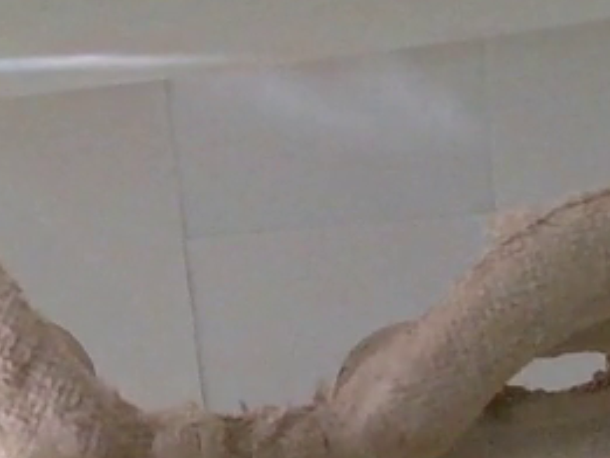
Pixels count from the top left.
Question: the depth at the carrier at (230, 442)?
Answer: 2.8 inches

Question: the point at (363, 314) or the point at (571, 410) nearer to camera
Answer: The point at (571, 410)

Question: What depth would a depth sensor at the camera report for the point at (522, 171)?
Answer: 8.1 inches

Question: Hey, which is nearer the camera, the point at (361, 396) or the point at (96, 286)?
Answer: The point at (361, 396)

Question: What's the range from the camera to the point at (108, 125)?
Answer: 8.7 inches

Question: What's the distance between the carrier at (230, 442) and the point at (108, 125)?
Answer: 6.4 inches

